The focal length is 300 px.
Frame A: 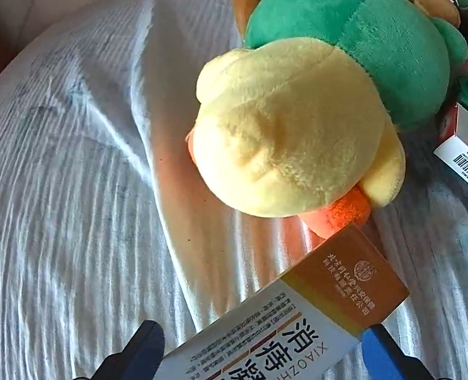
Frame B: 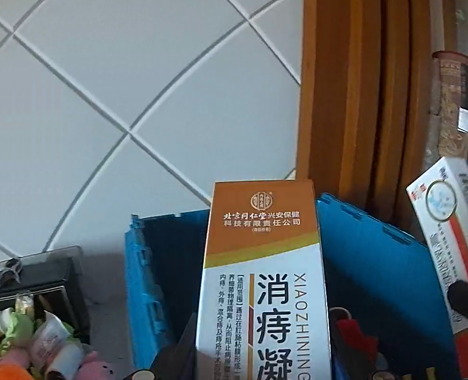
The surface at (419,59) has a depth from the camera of 769 mm.
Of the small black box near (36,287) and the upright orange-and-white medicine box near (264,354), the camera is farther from the small black box.
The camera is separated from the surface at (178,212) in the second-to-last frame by 169 mm.
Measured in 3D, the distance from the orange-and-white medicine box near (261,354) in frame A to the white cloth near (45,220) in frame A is 177 mm.
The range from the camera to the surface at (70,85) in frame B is 580 mm.
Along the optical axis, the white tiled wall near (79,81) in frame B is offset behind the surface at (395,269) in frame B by 155 mm.
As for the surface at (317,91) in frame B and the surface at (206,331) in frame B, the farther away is the surface at (317,91) in frame B.
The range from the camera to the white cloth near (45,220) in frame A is 184 mm.
